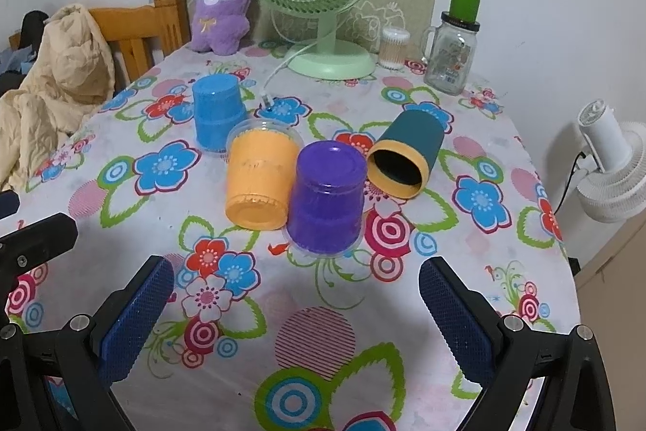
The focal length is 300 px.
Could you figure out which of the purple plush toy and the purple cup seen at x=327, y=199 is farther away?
the purple plush toy

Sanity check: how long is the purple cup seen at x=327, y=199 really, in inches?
3.8 inches

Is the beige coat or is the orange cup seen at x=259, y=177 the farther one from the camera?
the beige coat

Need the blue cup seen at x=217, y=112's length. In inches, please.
3.6 inches

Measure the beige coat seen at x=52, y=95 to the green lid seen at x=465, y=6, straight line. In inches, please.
38.2 inches

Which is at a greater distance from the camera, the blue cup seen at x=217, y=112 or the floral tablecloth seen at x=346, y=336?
the blue cup

